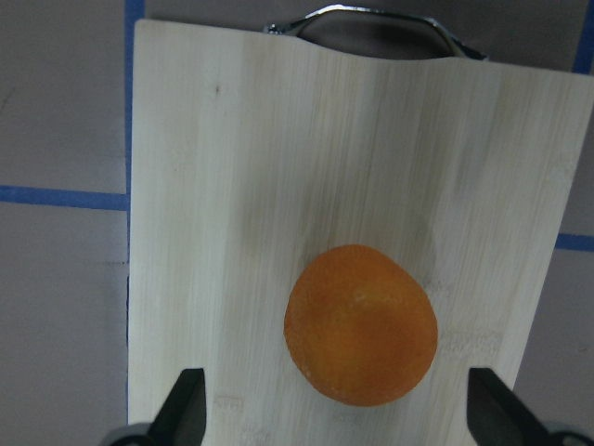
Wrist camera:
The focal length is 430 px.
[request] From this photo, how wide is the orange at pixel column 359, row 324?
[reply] 7.4 cm
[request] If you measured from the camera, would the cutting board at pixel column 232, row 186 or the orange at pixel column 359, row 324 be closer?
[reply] the orange
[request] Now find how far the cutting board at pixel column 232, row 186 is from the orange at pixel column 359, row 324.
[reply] 10.4 cm
